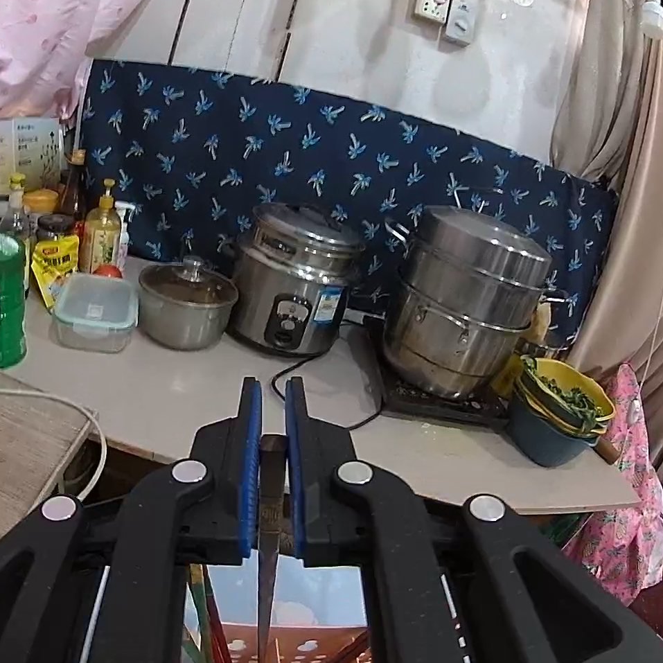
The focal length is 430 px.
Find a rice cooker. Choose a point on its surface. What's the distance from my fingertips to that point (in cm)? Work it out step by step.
Where the fingertips would meet: pixel (272, 388), depth ≈ 13.1 cm
Rice cooker: pixel (296, 273), depth ≈ 75.5 cm
Forward = object depth - fingertip depth = 75.5 - 13.1 = 62.4 cm
Right of the fingertips ≈ 4.2 cm
Down from the fingertips ≈ -4.1 cm
Distance = sqrt(forward^2 + right^2 + down^2) = sqrt(62.4^2 + 4.2^2 + (-4.1)^2) = 62.7 cm
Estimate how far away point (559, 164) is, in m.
0.99
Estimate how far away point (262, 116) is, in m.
0.93
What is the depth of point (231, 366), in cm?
76.0
